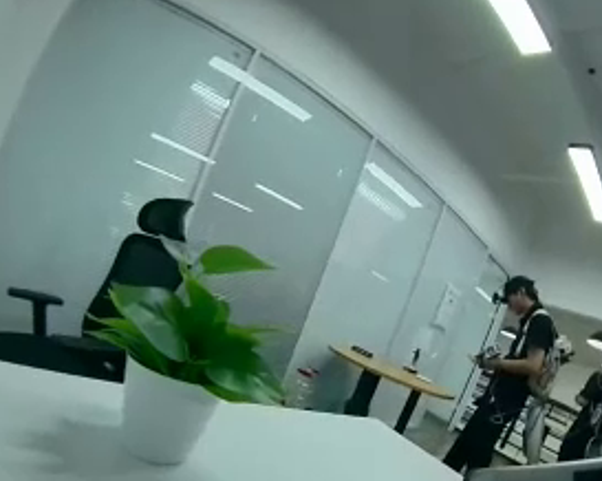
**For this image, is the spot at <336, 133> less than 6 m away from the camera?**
Yes

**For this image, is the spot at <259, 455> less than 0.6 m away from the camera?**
Yes

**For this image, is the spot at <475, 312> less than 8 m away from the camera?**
Yes

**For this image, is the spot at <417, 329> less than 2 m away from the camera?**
No

